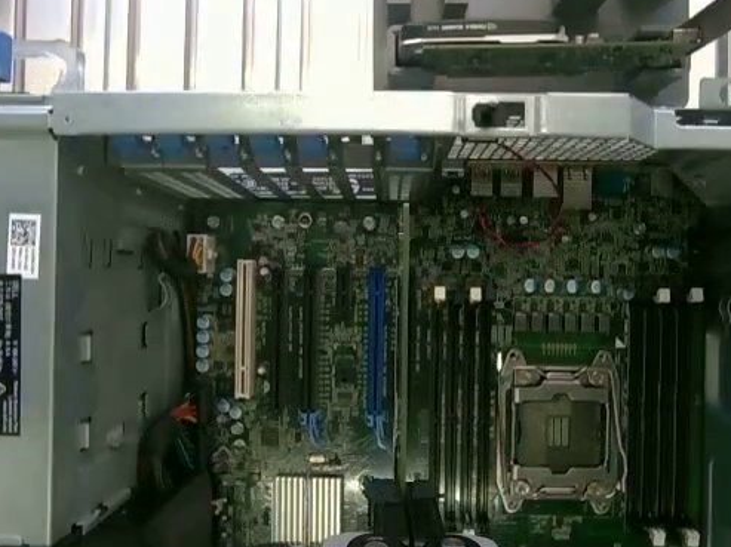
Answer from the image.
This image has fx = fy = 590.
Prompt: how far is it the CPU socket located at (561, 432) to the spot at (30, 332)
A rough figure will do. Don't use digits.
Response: twelve inches

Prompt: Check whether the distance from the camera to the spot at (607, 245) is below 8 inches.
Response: no

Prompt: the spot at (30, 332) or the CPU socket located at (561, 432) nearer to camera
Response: the spot at (30, 332)

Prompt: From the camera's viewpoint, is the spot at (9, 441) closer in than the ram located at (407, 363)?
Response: yes

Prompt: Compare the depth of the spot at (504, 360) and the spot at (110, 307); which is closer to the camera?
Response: the spot at (110, 307)

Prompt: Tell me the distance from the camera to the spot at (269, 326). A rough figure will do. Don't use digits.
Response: fifteen inches

